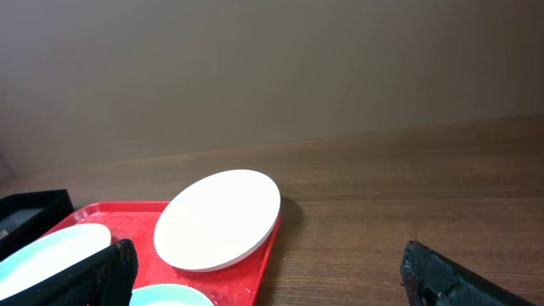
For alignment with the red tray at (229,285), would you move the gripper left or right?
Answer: Left for the red tray at (229,285).
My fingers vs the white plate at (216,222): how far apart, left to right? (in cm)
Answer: Something like 8.1 cm left.
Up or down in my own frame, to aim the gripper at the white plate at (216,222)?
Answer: Move down.
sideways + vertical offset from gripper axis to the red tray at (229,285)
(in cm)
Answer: You'd move 4.6 cm left and 19.4 cm down.
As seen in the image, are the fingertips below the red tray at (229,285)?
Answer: No.
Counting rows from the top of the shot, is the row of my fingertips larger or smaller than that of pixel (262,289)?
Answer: The row number is smaller for the fingertips.
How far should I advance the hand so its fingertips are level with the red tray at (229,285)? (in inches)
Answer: That'd be 5.8 in.
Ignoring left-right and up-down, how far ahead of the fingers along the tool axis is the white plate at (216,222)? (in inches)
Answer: 10.1 in in the pointing direction.
